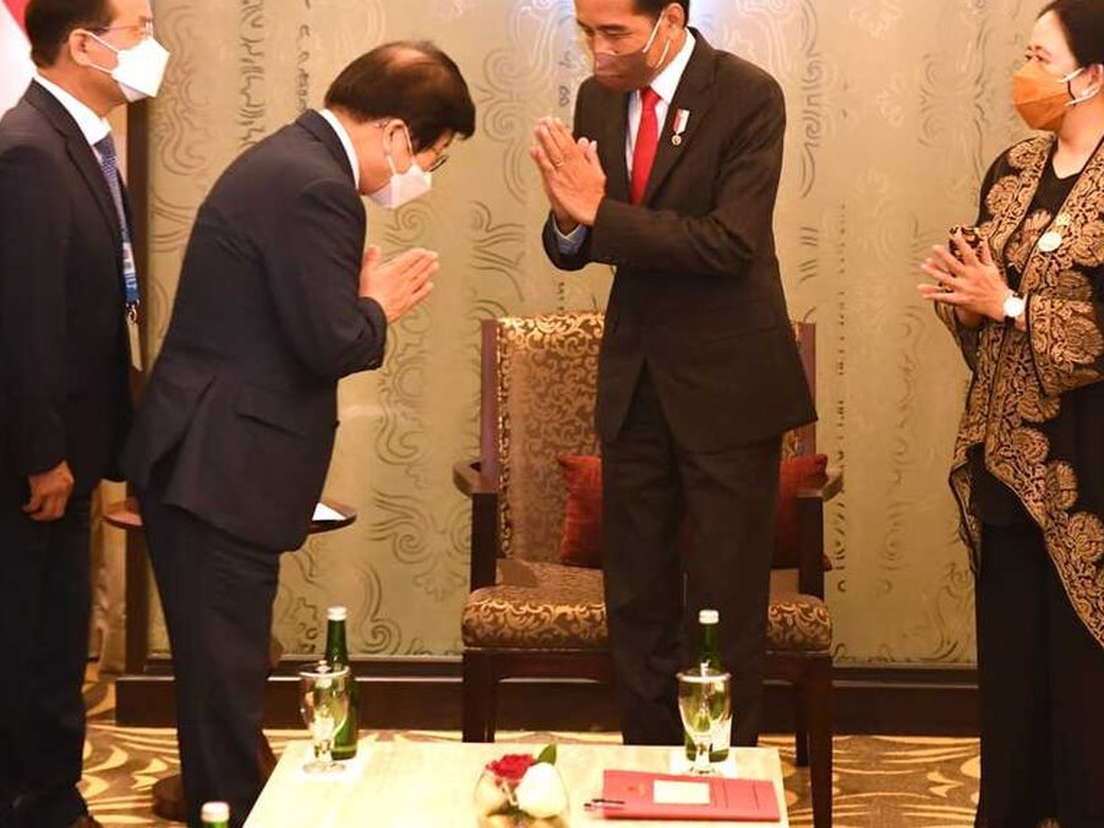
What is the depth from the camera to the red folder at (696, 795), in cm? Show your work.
Edge pixels: (593, 798), (781, 806)
Real size across the line of sight: about 29.5 cm
Size in pixels = sqrt((781 - 593)^2 + (806 - 798)^2) = 188 px
Focal length: about 1860 px
Depth = focal length * real size / size in pixels = 1860 * 29.5 / 188 = 291.9 cm
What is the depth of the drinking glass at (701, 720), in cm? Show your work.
Edge pixels: (703, 668), (707, 773)
Real size across the line of sight: about 17.3 cm
Size in pixels = sqrt((707 - 703)^2 + (773 - 668)^2) = 105 px
Depth = focal length * real size / size in pixels = 1860 * 17.3 / 105 = 306.5 cm
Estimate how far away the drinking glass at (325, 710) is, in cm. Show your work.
Edge pixels: (322, 661), (322, 772)
Real size across the line of sight: about 18.3 cm
Size in pixels = 772 - 661 = 111 px
Depth = focal length * real size / size in pixels = 1860 * 18.3 / 111 = 306.6 cm
